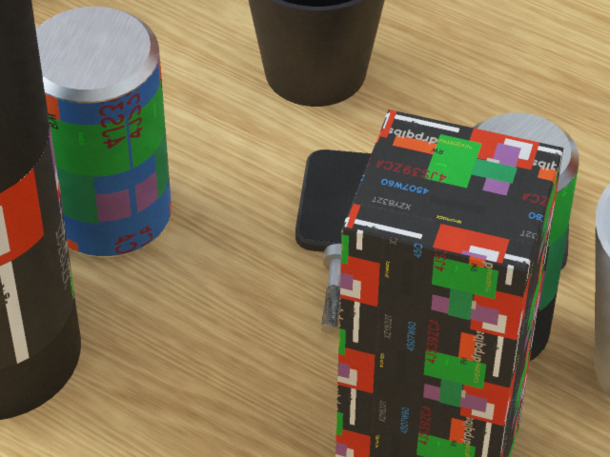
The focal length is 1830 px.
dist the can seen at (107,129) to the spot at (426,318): 8.6 inches
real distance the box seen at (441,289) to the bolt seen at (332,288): 8.3 inches
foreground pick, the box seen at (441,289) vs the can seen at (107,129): The box
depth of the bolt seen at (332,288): 36.4 inches
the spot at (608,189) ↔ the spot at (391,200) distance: 6.4 inches
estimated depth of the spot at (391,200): 28.2 inches
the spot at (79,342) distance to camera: 35.7 inches
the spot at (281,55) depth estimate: 39.2 inches
